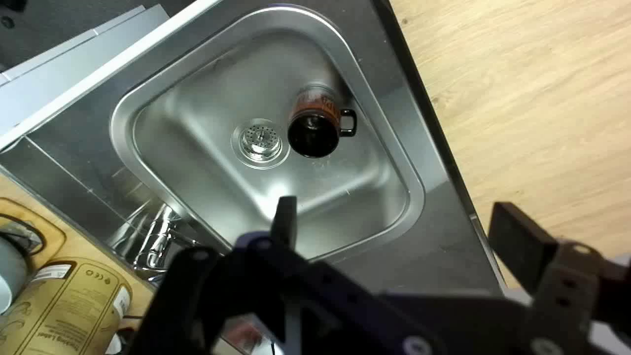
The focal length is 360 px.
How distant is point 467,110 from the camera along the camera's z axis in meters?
0.548

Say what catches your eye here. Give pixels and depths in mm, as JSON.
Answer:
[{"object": "steel counter", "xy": [440, 236], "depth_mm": 685}, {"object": "bowl", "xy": [7, 281], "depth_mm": 610}, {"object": "tin", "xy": [73, 305], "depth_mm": 638}, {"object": "drain", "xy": [261, 142], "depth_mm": 731}, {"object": "sink", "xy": [417, 189], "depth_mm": 617}, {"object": "mug", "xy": [313, 129], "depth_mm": 595}]

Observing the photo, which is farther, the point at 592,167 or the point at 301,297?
the point at 592,167

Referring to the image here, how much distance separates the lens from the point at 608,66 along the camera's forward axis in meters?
0.508

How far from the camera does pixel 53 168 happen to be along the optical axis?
57.5cm

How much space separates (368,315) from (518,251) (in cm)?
8.8

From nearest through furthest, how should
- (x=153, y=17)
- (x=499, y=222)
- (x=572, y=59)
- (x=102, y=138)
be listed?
(x=499, y=222) < (x=572, y=59) < (x=102, y=138) < (x=153, y=17)

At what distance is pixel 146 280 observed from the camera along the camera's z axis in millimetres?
715

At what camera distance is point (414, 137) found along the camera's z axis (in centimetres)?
55.9

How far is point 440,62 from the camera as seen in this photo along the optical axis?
506 millimetres

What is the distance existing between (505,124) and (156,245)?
2.109 ft

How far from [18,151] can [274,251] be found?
60.5cm

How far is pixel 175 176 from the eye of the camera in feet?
2.191

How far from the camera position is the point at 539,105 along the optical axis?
1.780ft

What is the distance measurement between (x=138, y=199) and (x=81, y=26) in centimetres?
107.6

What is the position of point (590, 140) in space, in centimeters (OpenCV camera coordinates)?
(43.3, -6.1, 57.5)

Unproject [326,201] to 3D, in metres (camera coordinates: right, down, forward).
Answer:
(0.018, 0.051, 0.806)
